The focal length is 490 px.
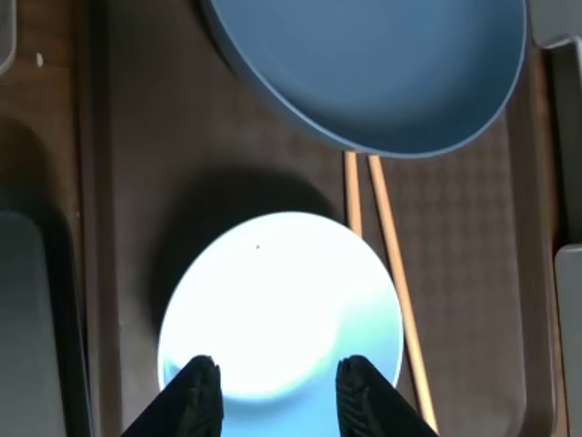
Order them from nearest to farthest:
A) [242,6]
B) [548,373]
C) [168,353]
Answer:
[168,353]
[242,6]
[548,373]

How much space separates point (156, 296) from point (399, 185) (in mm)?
161

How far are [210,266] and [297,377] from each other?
0.080 metres

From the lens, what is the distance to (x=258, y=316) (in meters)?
0.258

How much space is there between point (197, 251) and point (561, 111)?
29.4 centimetres

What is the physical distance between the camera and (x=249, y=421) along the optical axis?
246mm

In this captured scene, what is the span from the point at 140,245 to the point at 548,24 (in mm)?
330

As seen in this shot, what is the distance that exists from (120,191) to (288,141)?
9.5 centimetres

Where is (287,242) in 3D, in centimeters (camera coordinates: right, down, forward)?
(-0.2, 1.2, 25.7)

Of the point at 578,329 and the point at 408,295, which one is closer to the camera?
the point at 408,295

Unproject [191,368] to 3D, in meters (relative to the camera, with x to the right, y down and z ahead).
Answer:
(-0.017, 0.026, 0.084)

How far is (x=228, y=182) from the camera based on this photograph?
25.5 centimetres

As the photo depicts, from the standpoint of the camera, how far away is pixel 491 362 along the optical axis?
334mm

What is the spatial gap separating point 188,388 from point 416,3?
30.1 cm

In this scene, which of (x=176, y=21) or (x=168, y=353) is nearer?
(x=168, y=353)

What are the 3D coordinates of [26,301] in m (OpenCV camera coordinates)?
(-0.116, 0.036, 0.209)

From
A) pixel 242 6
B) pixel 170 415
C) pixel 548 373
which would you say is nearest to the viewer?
pixel 170 415

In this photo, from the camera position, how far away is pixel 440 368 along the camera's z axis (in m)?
0.314

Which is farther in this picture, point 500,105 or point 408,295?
point 408,295

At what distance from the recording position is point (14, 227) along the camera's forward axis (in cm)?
20.8

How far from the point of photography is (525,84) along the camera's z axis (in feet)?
1.184

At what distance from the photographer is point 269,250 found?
0.259 metres

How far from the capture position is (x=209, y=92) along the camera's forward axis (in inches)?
9.94
